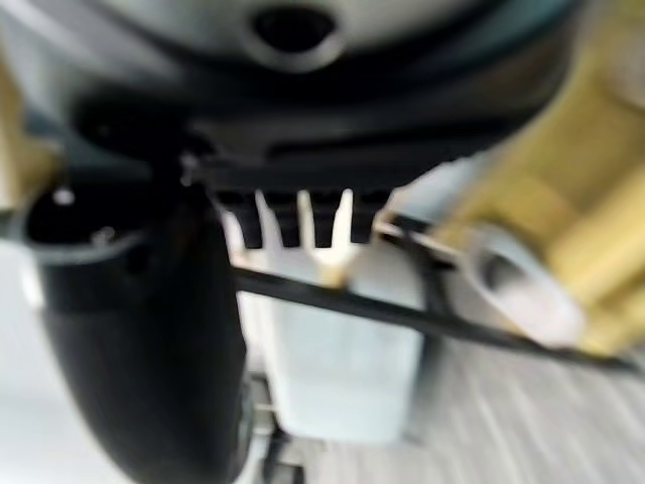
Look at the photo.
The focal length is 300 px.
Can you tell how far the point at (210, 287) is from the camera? 6.2 centimeters
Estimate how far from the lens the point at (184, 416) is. 6.4 centimeters
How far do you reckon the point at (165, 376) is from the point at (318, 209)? 8.0 centimeters
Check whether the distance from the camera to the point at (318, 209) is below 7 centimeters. no
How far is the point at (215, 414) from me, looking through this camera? 7.0 centimeters
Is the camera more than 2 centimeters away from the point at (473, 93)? yes
